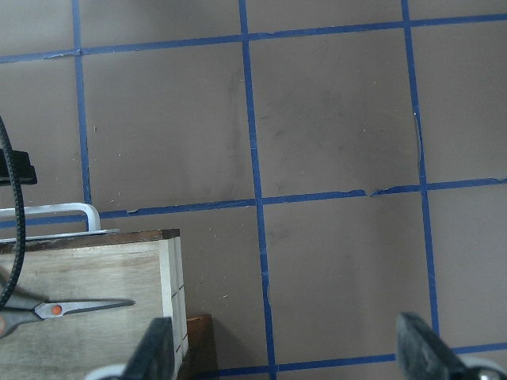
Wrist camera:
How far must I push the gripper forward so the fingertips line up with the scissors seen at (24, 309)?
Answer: 22 centimeters along the approach axis.
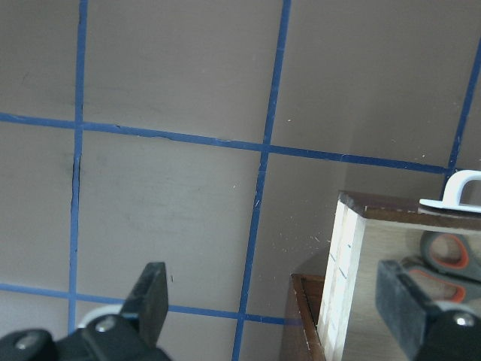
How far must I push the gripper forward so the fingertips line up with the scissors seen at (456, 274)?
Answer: 17 centimeters along the approach axis.
